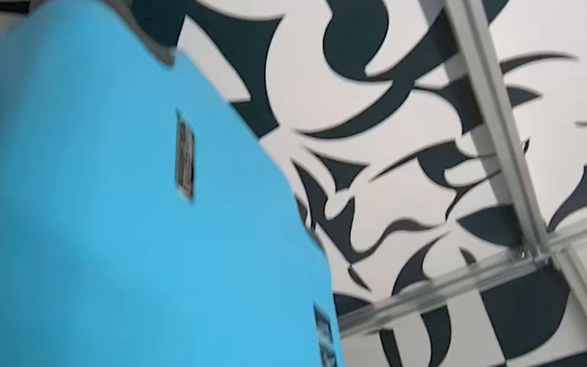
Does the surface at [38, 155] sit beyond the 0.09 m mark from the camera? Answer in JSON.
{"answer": true}
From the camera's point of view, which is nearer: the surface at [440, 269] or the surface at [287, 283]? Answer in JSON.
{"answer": "surface at [287, 283]"}
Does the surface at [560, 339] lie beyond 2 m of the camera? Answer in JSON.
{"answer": false}
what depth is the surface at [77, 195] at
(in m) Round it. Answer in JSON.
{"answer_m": 0.19}
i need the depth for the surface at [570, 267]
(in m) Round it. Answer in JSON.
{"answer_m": 0.86}
